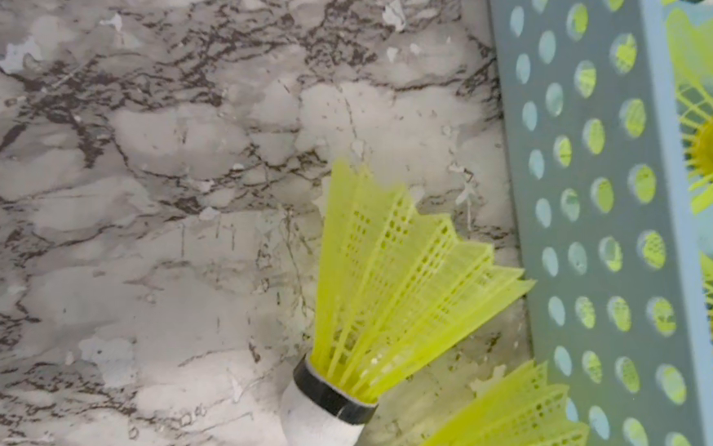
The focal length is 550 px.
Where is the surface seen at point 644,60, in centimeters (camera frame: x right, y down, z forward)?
(6.4, -3.4, 12.4)

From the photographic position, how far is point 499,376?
0.19m

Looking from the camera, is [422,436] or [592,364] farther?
[422,436]

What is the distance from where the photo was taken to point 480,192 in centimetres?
19.9

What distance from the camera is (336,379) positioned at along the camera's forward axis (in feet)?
0.51

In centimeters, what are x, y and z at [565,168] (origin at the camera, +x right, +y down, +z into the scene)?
(6.2, -1.5, 16.4)

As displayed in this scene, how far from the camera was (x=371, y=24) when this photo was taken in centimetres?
19.6

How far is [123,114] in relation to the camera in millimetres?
173

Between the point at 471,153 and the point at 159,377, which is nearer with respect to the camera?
the point at 159,377

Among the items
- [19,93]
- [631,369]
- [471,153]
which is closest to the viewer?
[631,369]

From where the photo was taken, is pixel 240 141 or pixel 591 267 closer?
pixel 591 267

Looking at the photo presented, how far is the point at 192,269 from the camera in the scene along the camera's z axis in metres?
0.17

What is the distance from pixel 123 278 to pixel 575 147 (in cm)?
13.9

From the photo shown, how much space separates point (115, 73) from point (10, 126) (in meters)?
0.03

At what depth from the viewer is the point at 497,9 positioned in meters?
0.20

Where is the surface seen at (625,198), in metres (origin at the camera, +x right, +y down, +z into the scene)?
(0.067, -0.006, 0.138)

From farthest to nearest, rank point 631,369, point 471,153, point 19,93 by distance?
point 471,153 > point 19,93 > point 631,369

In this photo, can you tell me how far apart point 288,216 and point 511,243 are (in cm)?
8.2

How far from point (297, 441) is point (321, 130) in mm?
94

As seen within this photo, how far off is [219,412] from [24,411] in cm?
5.5

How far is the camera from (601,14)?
0.460ft

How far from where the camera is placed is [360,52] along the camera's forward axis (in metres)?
0.19
